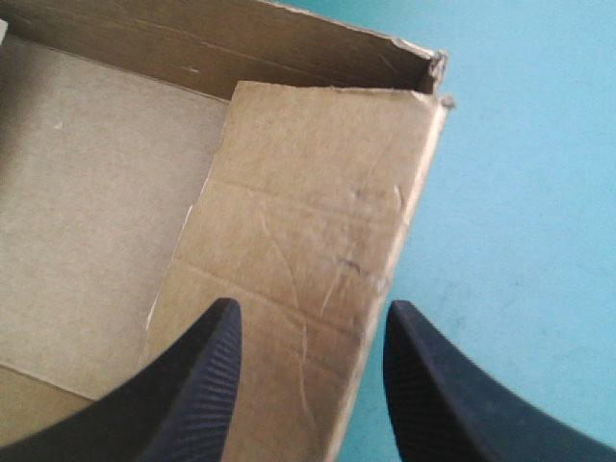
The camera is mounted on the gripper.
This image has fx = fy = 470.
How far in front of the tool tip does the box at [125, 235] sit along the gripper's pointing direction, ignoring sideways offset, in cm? I'd say 13.5cm.
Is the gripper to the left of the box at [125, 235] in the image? no
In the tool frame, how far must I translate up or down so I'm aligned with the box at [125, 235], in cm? You'd move 3.2cm down.
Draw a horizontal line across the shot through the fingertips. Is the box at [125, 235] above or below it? In the shot, the box at [125, 235] is above the fingertips.
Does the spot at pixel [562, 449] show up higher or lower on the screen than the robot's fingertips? In the 2D image, the spot at pixel [562, 449] appears lower than the robot's fingertips.
